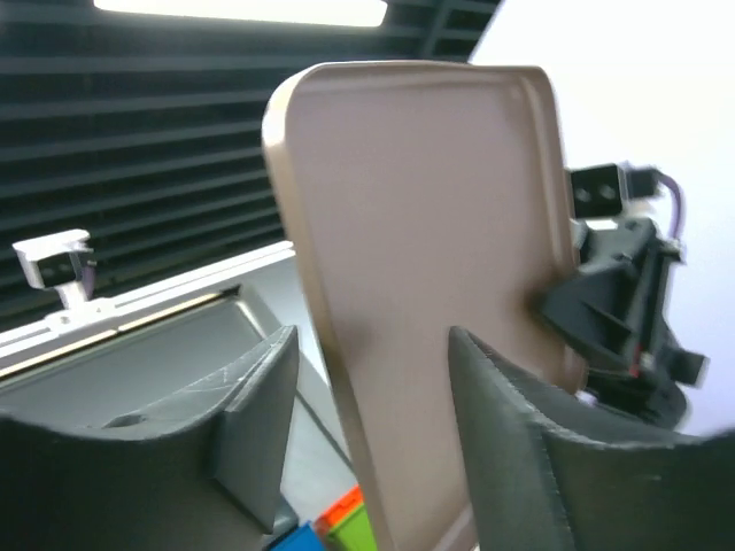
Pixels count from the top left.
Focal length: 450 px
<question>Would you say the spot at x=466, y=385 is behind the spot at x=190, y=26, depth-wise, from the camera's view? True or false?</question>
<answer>False</answer>
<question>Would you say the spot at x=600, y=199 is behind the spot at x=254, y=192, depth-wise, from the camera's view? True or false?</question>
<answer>False</answer>
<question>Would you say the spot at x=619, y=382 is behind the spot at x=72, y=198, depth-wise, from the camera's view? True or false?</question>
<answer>False</answer>
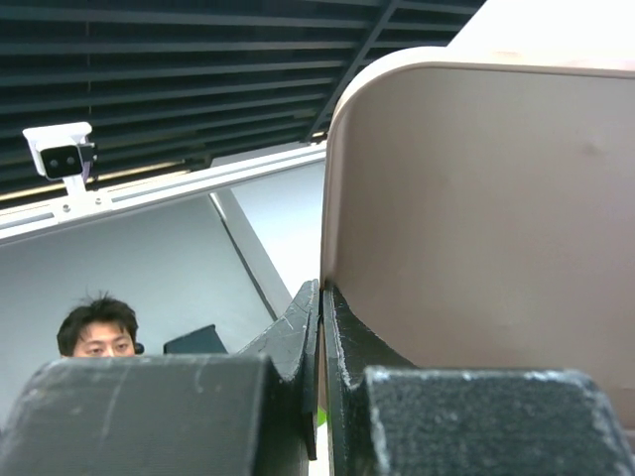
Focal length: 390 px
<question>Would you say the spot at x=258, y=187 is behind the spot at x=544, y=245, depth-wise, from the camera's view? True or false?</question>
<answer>True</answer>
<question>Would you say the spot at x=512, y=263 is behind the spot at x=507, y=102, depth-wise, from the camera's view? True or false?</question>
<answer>True</answer>
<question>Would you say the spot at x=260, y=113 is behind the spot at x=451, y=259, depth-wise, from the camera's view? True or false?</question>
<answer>True</answer>
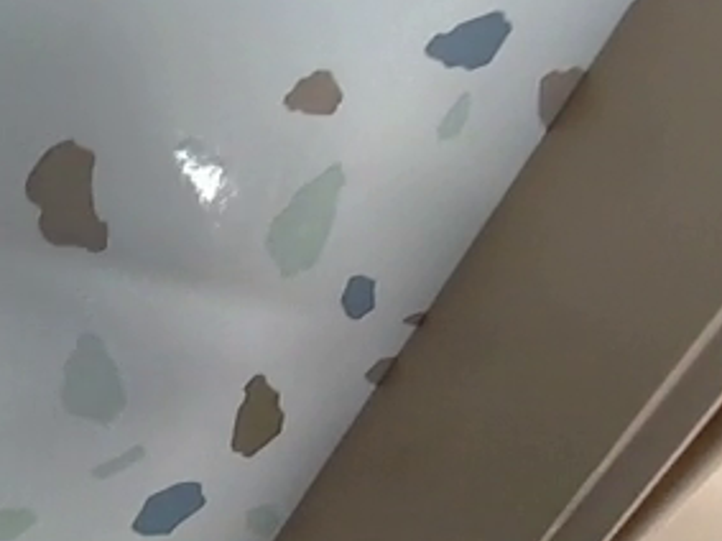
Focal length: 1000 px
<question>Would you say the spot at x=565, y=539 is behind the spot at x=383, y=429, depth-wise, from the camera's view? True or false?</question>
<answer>False</answer>
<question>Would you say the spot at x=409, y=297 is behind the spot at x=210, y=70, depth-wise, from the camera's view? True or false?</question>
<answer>True</answer>
